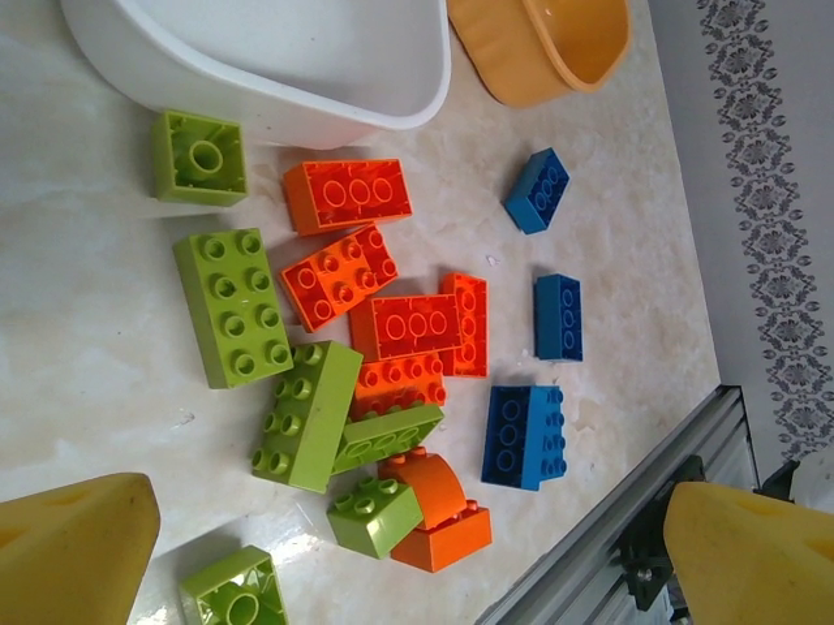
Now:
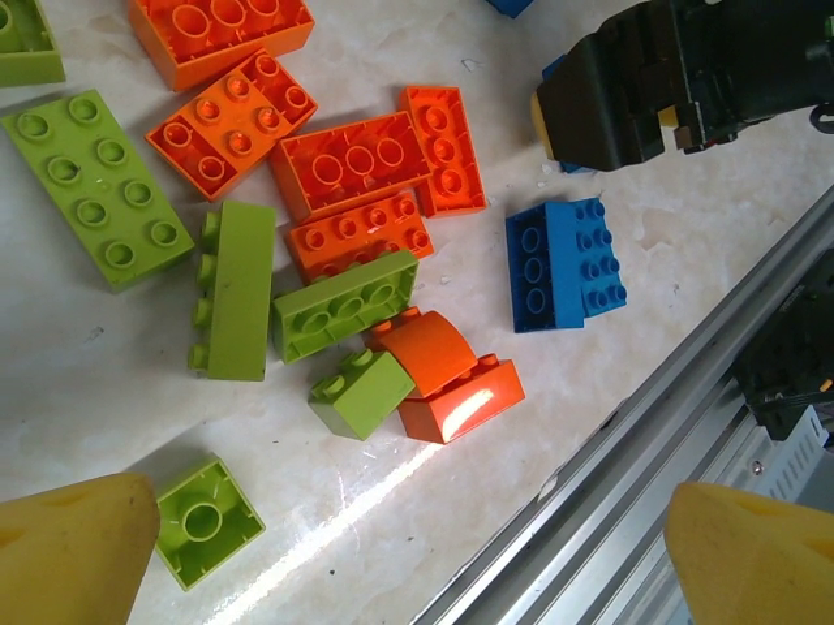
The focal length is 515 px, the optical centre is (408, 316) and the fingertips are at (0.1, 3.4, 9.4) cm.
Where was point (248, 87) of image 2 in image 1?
[359, 252]
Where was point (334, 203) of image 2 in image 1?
[395, 355]
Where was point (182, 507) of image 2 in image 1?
[231, 595]
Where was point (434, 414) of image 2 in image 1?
[430, 546]
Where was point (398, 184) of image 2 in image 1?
[438, 349]
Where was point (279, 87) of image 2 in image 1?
[377, 256]
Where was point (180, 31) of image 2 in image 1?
[326, 200]
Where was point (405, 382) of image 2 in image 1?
[417, 514]
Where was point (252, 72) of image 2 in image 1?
[363, 240]
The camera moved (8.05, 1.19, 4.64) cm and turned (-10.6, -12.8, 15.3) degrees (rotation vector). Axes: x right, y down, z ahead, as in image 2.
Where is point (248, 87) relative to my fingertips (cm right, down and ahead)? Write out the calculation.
Same point in image 1: (359, 252)
Lens distortion: small
Corrected for the turn = (359, 252) rotated by (10.6, 12.8, -15.3) degrees = (445, 153)
Disparity in x = 445 - 248 = 197 px
Pixels from centre = 445 - 408 = 37 px
Depth = (focal length * move right - pixels from centre * move ahead) / disparity = (515 * 8.05 - 37 * 4.64) / 197 = (4145.75 - 171.68) / 197 = 3974.07 / 197 = 20.2 cm
Right of the camera = (x - centre x) * depth / focal length = (248 - 408) * 20.2 / 515 = -6.3 cm
Down from the camera = (y - centre y) * depth / focal length = (87 - 316) * 20.2 / 515 = -9.0 cm
Offset = (right, down, depth) - fingertips = (-6.3, -9.0, 20.2) - (0.1, 3.4, 9.4) = (-6.4, -12.4, 10.8) cm
Is that point where the fingertips would close? no
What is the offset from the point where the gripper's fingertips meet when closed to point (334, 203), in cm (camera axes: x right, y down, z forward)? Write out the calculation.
Same point in image 1: (395, 355)
Lens distortion: small
Corrected for the turn = (395, 355) rotated by (10.6, 12.8, -15.3) degrees = (509, 246)
Disparity in x = 509 - 334 = 175 px
Pixels from centre = 509 - 408 = 101 px
Depth = (focal length * move right - pixels from centre * move ahead) / disparity = (515 * 8.05 - 101 * 4.64) / 175 = (4145.75 - 468.64) / 175 = 3677.11 / 175 = 21.0 cm
Right of the camera = (x - centre x) * depth / focal length = (334 - 408) * 21.0 / 515 = -3.0 cm
Down from the camera = (y - centre y) * depth / focal length = (203 - 316) * 21.0 / 515 = -4.6 cm
Offset = (right, down, depth) - fingertips = (-3.0, -4.6, 21.0) - (0.1, 3.4, 9.4) = (-3.1, -8.0, 11.6) cm
Is that point where the fingertips would close? no
